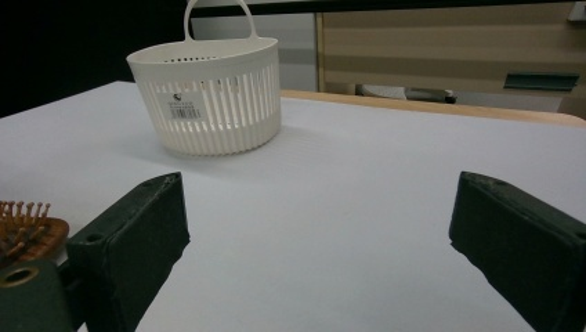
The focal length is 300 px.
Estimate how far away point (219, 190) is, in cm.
26.7
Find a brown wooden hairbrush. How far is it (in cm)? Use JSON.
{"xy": [33, 233], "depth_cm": 20.4}
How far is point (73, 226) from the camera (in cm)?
23.9
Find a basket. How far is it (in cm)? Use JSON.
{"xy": [206, 79], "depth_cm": 27.1}
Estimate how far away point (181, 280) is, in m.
0.186
